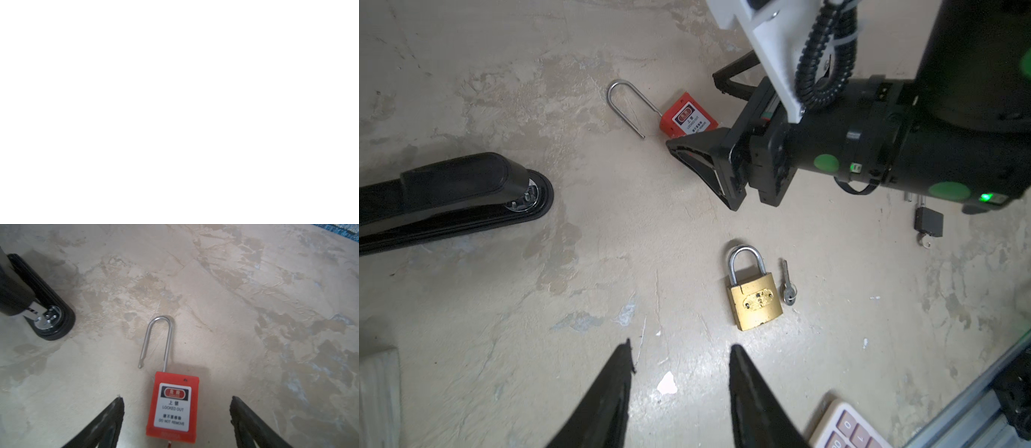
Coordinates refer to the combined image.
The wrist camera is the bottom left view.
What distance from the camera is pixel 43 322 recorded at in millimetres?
139

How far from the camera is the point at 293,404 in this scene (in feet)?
0.390

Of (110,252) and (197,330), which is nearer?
(197,330)

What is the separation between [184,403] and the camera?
10.2cm

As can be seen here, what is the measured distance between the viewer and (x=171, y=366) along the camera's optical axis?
0.432ft

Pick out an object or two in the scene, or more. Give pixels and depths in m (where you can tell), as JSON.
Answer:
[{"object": "red padlock", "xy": [173, 406], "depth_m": 0.102}, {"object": "black stapler", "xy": [38, 301]}]

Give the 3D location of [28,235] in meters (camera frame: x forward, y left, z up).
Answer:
(0.204, 0.240, 0.149)

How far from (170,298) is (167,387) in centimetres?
9.8

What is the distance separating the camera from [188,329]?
145 mm

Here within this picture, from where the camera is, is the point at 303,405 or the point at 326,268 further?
the point at 326,268

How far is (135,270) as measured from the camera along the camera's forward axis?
0.175 m

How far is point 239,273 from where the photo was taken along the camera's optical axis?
171 millimetres

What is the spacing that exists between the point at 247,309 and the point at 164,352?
0.111 meters

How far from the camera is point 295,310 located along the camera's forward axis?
151 millimetres

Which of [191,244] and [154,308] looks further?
[191,244]

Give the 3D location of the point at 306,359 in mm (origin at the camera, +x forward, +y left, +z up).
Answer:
(132, -136, -24)

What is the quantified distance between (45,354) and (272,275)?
0.290 meters

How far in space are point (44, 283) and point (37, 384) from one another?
0.120 metres
